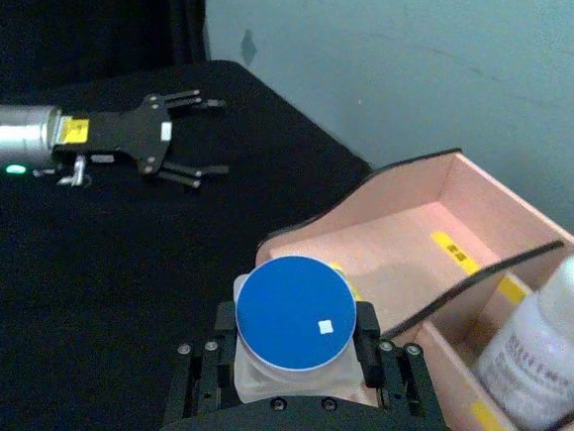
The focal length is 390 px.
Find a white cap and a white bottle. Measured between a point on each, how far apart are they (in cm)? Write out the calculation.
White cap: pixel (567, 299), depth: about 16.3 cm
White bottle: pixel (535, 367), depth: about 18.0 cm
Offset in the image plane: about 3.6 cm
Depth offset = 18.0 - 16.3 = 1.7 cm
Distance = sqrt(offset in the image plane^2 + depth offset^2) = sqrt(3.6^2 + 1.7^2) = 4.0 cm
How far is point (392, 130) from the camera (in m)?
0.50
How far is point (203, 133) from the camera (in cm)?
61.1
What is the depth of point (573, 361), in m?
0.17
